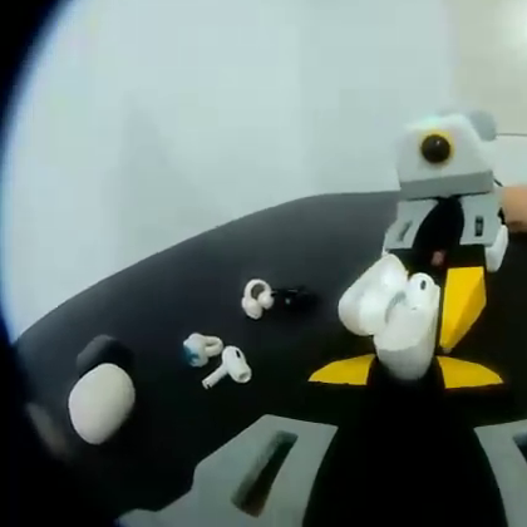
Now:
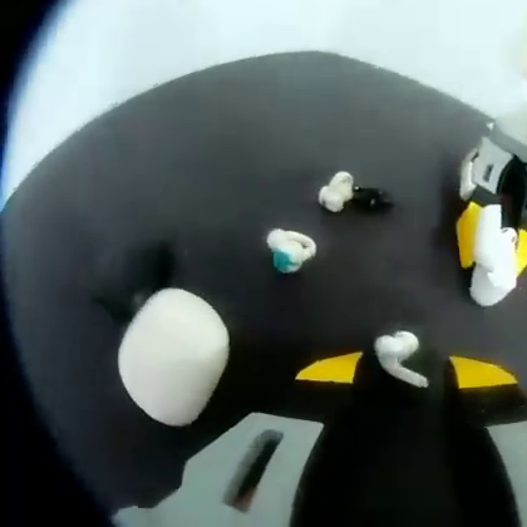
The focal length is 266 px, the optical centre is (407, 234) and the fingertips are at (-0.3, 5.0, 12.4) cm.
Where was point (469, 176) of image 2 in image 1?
[384, 246]
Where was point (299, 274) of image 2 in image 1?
[207, 368]
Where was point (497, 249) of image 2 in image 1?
[374, 304]
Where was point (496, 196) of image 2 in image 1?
[411, 249]
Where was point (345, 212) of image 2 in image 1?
[269, 317]
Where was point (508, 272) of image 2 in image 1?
[413, 326]
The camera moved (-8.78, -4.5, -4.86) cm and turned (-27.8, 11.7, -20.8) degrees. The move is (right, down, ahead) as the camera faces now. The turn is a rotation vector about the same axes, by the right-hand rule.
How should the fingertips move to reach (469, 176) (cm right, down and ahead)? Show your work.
Same point in image 1: (384, 246)
Lens distortion: small
Without the rotation = (384, 246) rotated by (27.8, -11.7, 20.8) degrees = (345, 87)
Shift in x = 345 - 469 = -124 px
Pixels from centre = 345 - 407 = -62 px
Depth = (focal length * move right - pixels from centre * move ahead) / shift = (266 * (-8.78) - (-62) * (-4.86)) / (-124) = (-2335.48 - 301.32) / (-124) = -2636.8 / (-124) = 21.3 cm
Right of the camera: about 5.2 cm
Down from the camera: about -4.8 cm
From the fingertips = (right, down, depth) - fingertips = (5.2, -4.8, 21.3) - (-0.3, 5.0, 12.4) = (5.5, -9.8, 8.9) cm
Between the fingers? no
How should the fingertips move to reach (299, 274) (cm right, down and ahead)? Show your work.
Same point in image 1: (207, 368)
Lens distortion: too large to triangulate
Depth: about 14.3 cm
Right of the camera: about -6.2 cm
Down from the camera: about 2.3 cm
From the fingertips = (right, down, depth) - fingertips = (-6.2, 2.3, 14.3) - (-0.3, 5.0, 12.4) = (-5.9, -2.7, 1.9) cm
Between the fingers? no
